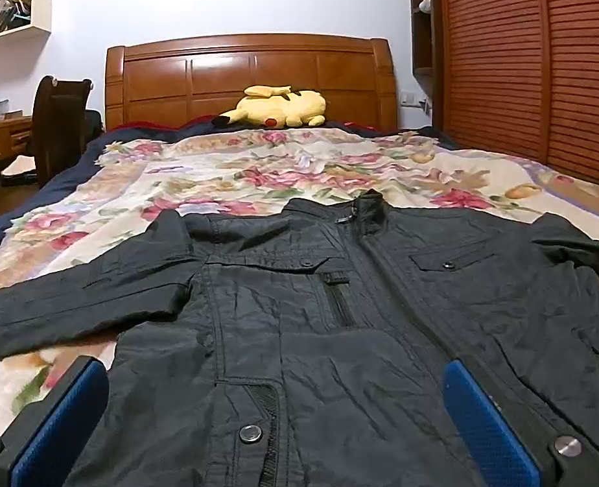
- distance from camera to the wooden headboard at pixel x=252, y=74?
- 64.5 inches
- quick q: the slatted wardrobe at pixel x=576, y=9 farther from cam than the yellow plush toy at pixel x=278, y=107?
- no
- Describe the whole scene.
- A dark jacket is spread out on a bed with a floral cover in a bedroom. A yellow plush toy lies near the wooden headboard, with a slatted wardrobe on the right and a chair and desk on the left. Two blue-padded gripper fingers show at the bottom of the view.
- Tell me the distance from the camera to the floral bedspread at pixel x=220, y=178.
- 35.5 inches
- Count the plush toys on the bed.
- One
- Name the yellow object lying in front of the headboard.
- It is a Pikachu plush toy.
